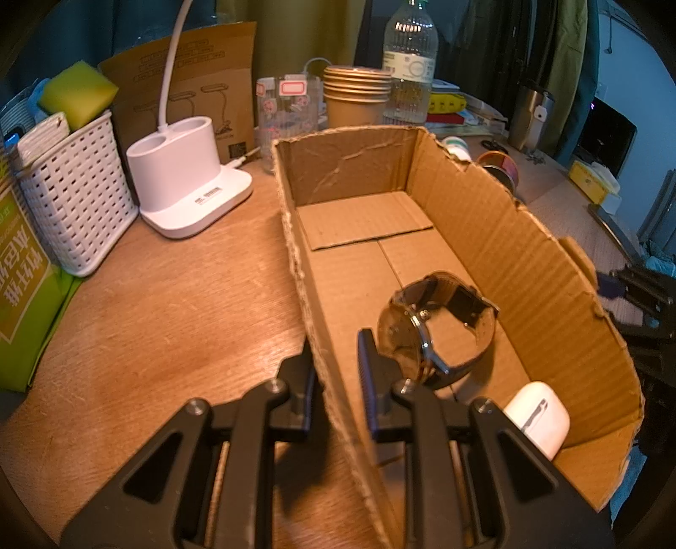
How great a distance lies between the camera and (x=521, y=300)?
0.126 m

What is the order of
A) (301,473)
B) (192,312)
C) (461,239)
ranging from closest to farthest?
(301,473) → (192,312) → (461,239)

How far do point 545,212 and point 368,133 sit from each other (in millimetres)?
271

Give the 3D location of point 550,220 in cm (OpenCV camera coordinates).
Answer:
(28.3, -7.0, 24.8)

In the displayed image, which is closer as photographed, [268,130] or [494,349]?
[494,349]

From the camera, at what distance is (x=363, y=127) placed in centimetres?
18.1

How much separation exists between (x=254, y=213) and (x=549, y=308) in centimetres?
22.5

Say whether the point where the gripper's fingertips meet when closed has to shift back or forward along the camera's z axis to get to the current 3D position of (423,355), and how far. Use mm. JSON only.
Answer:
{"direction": "back", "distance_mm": 35}

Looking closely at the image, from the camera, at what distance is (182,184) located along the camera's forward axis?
195 mm

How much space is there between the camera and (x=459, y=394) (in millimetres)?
117

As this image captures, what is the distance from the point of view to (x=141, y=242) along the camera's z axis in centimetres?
18.2

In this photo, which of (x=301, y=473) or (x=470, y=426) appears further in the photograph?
(x=301, y=473)

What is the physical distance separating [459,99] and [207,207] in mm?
477

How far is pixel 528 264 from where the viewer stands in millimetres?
119

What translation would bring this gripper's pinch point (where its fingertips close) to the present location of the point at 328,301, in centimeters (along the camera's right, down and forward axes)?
(-0.4, -1.8, 2.6)

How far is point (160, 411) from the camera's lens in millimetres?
102

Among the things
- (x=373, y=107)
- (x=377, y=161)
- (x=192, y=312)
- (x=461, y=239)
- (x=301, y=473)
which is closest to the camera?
(x=301, y=473)

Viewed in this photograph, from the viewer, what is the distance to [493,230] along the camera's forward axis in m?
0.142

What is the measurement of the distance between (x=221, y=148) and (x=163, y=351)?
0.750 ft

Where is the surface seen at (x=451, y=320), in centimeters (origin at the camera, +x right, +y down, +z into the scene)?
(7.2, 2.9, 14.7)

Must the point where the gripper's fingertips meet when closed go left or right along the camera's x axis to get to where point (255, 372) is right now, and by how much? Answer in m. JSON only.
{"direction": "left", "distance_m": 0.041}

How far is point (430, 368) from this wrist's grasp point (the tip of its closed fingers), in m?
0.053

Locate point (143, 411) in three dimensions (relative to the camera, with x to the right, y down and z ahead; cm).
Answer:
(-10.6, 7.6, 9.9)

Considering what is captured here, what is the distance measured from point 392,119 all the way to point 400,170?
105 millimetres

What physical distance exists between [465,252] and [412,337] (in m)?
0.103

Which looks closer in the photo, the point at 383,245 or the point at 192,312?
the point at 192,312

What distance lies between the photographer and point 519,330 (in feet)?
0.422
